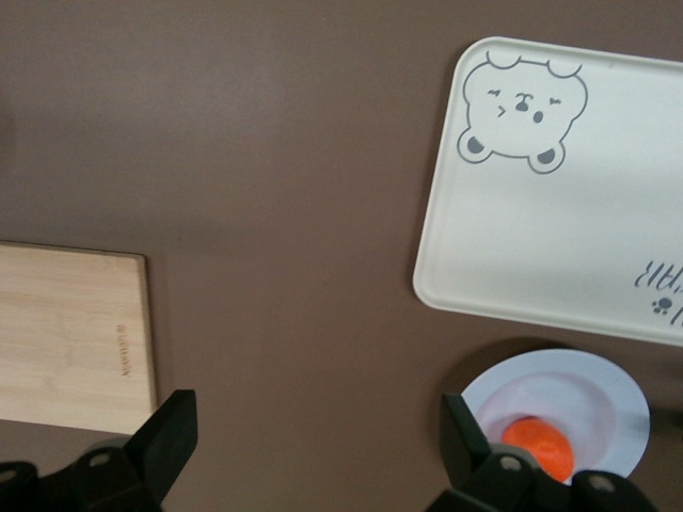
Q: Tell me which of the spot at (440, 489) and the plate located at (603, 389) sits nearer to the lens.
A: The plate located at (603, 389)
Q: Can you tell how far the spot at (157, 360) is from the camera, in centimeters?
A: 50.5 centimeters
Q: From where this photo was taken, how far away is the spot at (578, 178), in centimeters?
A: 40.8 centimeters
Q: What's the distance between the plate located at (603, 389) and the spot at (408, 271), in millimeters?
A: 256 millimeters
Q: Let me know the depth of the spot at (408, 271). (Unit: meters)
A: 0.451 meters
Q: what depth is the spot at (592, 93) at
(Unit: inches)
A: 15.2 inches
